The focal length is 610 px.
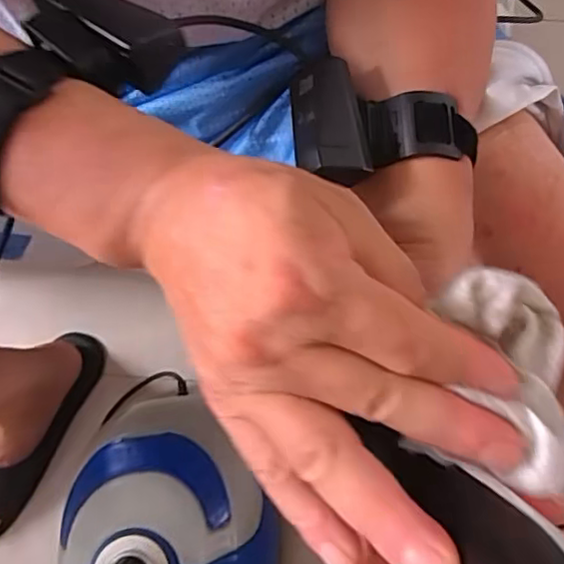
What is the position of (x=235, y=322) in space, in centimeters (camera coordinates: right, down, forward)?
(-1.3, 1.2, 21.4)

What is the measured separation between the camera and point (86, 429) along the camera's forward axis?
965mm

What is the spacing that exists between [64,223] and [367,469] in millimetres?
153

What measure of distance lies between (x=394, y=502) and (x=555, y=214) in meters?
0.215

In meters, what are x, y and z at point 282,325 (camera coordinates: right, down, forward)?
(0.002, 0.013, 0.208)

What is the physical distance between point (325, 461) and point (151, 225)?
112mm

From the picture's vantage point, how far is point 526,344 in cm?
22.4

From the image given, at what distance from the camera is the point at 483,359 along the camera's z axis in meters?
0.221

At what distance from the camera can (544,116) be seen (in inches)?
14.89

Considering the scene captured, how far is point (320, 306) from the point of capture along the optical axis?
0.675ft

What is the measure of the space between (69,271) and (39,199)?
521 mm

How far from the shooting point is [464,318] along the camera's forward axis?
22.2 centimetres

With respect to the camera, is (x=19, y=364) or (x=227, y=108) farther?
(x=19, y=364)

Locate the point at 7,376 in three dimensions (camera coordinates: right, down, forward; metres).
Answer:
(-0.300, 0.096, 0.788)

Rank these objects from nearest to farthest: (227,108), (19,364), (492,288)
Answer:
1. (492,288)
2. (227,108)
3. (19,364)

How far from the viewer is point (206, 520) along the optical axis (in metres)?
0.688

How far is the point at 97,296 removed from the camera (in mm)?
950

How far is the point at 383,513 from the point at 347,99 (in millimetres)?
191

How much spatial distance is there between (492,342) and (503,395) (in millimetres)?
19

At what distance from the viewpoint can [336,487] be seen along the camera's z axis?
204 millimetres

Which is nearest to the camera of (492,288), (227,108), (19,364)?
(492,288)
